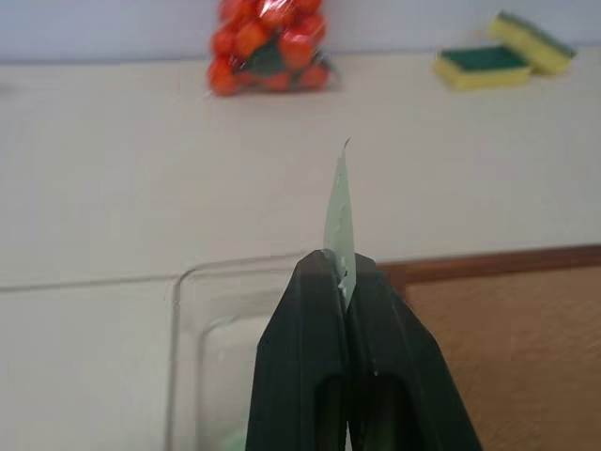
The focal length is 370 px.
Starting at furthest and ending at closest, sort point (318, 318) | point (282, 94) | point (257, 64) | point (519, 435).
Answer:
1. point (282, 94)
2. point (257, 64)
3. point (519, 435)
4. point (318, 318)

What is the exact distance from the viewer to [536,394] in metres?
0.195

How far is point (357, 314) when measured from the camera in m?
0.068

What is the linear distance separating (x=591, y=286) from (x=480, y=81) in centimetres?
31.9

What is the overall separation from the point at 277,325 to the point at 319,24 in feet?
1.380

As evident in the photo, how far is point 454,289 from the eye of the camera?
24.3 centimetres

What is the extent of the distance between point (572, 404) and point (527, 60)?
46.3cm

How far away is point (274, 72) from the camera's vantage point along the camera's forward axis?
1.402 ft

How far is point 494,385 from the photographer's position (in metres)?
0.198

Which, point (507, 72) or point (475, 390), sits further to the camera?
point (507, 72)

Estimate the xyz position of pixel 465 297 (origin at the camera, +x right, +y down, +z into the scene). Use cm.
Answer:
(10.8, 4.4, 23.9)

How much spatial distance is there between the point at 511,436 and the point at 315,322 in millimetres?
176

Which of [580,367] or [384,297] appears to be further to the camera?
[580,367]

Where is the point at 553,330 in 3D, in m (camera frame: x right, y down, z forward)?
(0.155, 0.062, 0.222)

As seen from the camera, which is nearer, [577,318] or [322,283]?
[322,283]

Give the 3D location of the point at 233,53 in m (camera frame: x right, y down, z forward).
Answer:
(-0.079, -0.210, 0.434)

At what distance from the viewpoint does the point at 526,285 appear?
0.246m

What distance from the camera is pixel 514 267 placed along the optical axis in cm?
25.5

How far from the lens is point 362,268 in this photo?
7.8 cm

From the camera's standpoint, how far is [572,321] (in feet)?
0.742

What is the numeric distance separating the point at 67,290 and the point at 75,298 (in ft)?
0.035

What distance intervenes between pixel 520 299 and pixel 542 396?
63mm

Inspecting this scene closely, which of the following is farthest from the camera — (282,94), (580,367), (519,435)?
(282,94)
